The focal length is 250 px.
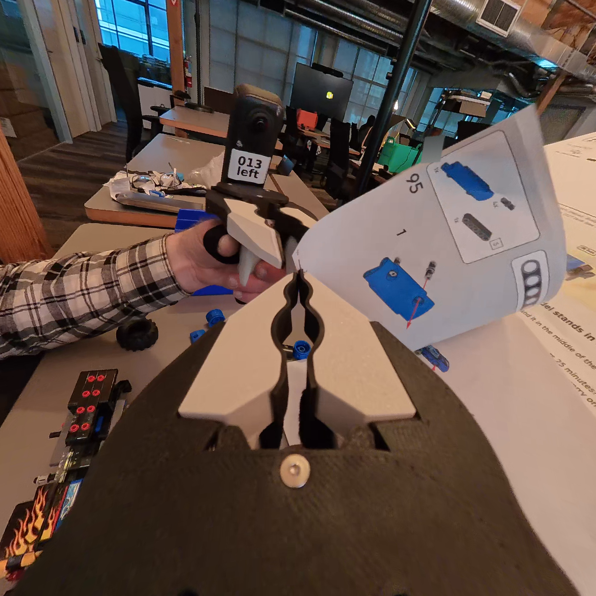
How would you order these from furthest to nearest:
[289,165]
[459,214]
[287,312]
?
1. [289,165]
2. [459,214]
3. [287,312]

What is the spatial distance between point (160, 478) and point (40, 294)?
352mm

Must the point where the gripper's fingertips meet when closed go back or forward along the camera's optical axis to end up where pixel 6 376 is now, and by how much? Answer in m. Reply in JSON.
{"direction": "forward", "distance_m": 0.160}

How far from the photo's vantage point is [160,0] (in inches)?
179.87

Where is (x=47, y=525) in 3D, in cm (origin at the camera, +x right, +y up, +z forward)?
(-19.2, -17.5, 19.2)

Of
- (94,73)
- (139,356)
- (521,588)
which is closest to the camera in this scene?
(521,588)

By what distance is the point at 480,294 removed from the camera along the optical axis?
12.9cm

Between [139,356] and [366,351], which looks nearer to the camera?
[366,351]

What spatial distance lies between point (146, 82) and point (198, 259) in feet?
20.446

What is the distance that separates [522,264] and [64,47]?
554.6 centimetres

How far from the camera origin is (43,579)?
0.130ft

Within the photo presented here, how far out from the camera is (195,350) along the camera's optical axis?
0.267ft

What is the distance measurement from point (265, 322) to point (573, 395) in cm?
18.7

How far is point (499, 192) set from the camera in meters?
0.118

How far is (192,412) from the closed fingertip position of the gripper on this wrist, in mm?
103

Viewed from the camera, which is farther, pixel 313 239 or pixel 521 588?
pixel 313 239

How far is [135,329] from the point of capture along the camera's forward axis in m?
0.406

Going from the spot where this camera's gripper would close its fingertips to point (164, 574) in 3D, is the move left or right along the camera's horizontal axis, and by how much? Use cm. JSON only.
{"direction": "left", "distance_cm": 2.1}

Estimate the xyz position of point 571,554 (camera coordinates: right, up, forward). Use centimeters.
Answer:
(13.8, -13.0, 12.6)

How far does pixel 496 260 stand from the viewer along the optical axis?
0.123 meters

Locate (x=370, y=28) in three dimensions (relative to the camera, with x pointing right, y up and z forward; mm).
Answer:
(1425, 5286, 4897)

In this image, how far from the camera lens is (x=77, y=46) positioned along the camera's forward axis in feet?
11.421

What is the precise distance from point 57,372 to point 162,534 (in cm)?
43.2

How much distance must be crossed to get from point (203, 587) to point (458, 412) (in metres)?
0.063

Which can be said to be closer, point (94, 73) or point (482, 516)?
point (482, 516)

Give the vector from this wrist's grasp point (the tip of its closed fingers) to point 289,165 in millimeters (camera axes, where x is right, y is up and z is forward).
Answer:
(-45, 707, 1212)

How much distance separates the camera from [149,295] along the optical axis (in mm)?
312
